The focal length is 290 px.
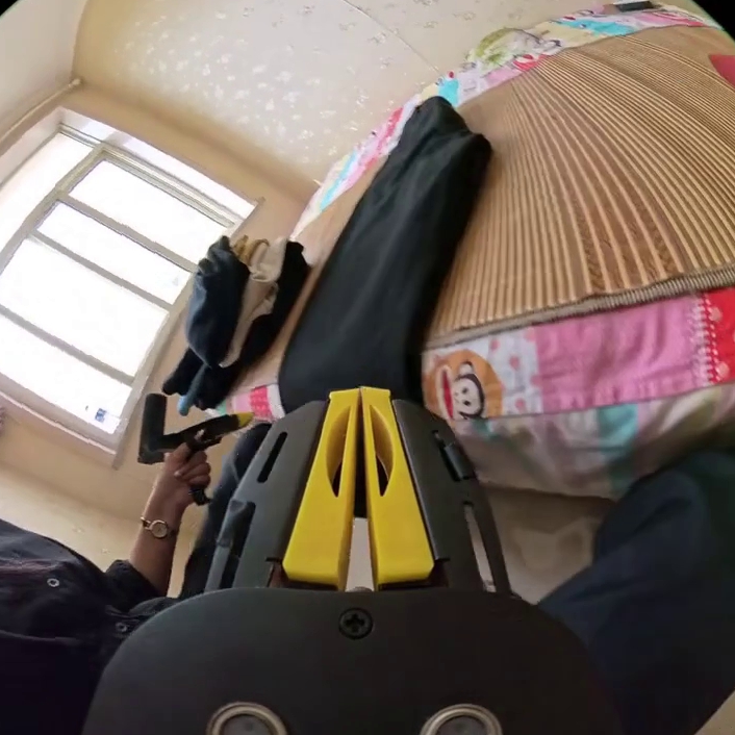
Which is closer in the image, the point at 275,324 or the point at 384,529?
the point at 384,529

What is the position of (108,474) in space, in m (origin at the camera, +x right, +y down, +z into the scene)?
(-1.536, 0.587, 1.233)

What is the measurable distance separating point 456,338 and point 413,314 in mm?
57

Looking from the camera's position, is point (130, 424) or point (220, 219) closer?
point (130, 424)

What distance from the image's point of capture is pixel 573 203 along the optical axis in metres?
0.225

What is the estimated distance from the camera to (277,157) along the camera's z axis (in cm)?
189.7

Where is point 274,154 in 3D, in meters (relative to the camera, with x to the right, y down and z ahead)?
(-0.692, -1.660, 1.878)

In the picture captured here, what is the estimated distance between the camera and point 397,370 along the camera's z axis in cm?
29.6

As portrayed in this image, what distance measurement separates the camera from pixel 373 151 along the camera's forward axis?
1.198 m

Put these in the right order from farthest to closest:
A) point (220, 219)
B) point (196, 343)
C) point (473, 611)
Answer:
point (220, 219) → point (196, 343) → point (473, 611)

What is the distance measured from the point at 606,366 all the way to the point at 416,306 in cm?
18.7

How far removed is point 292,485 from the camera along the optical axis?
0.241ft

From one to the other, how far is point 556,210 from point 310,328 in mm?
412

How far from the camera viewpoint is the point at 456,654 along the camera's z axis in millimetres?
34

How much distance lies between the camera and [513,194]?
0.308 m

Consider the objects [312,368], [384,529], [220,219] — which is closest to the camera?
[384,529]

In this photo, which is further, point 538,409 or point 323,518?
point 538,409

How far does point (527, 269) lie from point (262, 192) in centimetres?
244.6

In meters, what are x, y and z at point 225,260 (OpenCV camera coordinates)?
(-0.335, -0.261, 0.629)

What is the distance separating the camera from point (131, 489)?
4.257 feet

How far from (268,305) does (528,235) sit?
61.4cm

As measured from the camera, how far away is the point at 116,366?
57.29 inches

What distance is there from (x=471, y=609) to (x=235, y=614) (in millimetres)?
45
